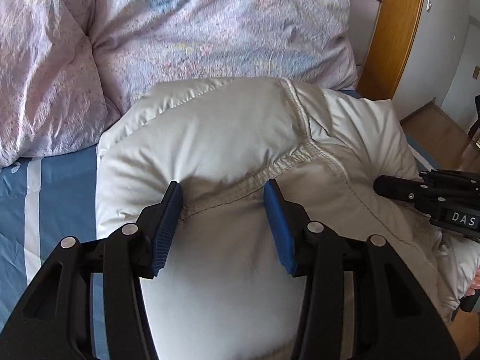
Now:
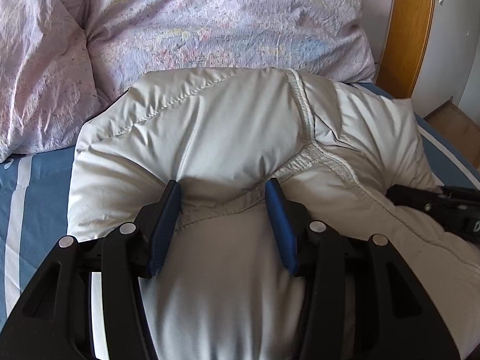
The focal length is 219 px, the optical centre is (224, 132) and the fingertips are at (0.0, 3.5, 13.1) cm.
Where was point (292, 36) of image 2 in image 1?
[283, 52]
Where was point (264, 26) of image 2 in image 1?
[260, 43]
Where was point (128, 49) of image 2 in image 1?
[135, 60]
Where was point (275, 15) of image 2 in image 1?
[269, 33]
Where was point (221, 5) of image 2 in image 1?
[221, 21]
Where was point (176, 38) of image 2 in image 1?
[181, 52]
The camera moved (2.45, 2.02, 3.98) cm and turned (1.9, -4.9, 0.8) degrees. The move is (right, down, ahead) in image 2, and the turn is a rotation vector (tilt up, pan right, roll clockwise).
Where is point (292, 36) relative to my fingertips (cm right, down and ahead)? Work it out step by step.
In image 1: (283, 52)
Lens distortion: too large to triangulate
Depth ~ 29.9 cm
Right of the camera ~ 10.2 cm
Down from the camera ~ -14.6 cm
Offset = (right, down, depth) - fingertips = (10.2, -14.6, 29.9) - (0.0, 3.5, 13.1) = (10.2, -18.1, 16.8) cm
Is that point where the fingertips would close? no
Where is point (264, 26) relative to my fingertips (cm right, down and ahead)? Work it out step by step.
In image 1: (260, 43)
Lens distortion: too large to triangulate
Depth ~ 28.1 cm
Right of the camera ~ 5.7 cm
Down from the camera ~ -15.1 cm
Offset = (right, down, depth) - fingertips = (5.7, -15.1, 28.1) - (0.0, 3.5, 13.1) = (5.7, -18.6, 15.0) cm
Is that point where the fingertips would close? no
